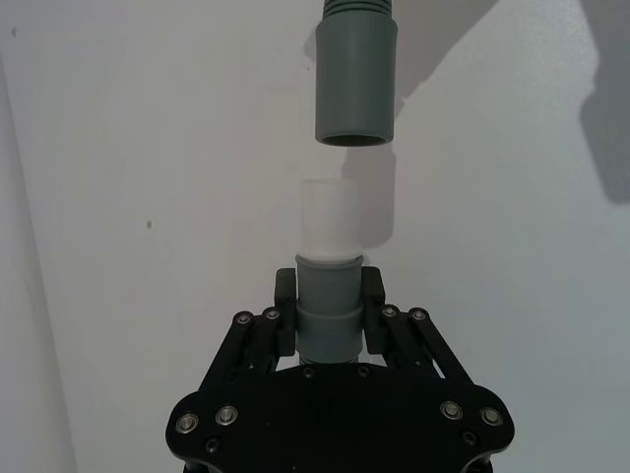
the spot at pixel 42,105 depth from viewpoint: 35.1 cm.
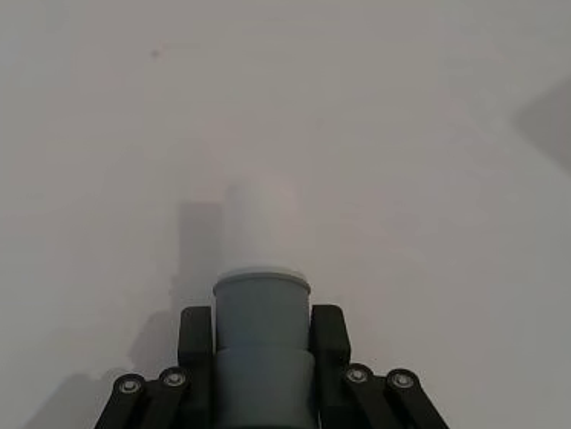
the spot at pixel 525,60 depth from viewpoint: 24.9 cm.
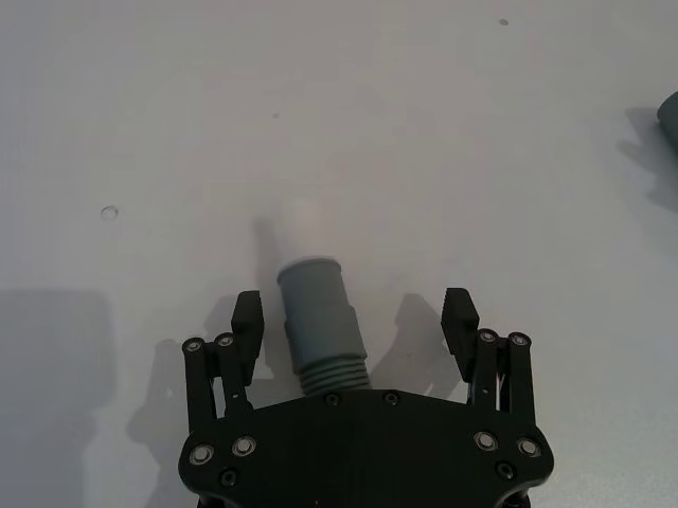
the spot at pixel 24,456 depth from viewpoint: 15.1 cm.
